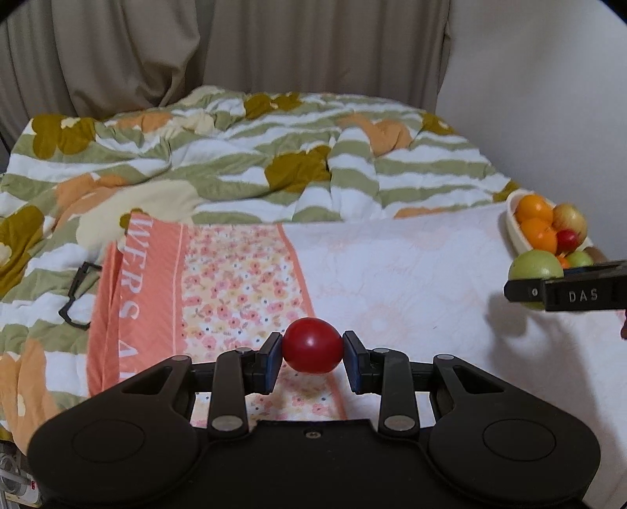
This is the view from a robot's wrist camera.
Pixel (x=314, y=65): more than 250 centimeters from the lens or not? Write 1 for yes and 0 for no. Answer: 0
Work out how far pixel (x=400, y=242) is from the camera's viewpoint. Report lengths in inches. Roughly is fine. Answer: I'd estimate 12 inches.
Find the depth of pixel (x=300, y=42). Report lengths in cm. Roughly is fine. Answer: Its depth is about 96 centimeters.
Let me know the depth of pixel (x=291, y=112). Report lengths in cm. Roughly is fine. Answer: It's 90 centimeters away.
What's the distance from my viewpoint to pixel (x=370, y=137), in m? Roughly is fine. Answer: I'd estimate 0.75 meters.
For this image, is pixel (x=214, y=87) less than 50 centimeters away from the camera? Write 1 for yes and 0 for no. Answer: 0
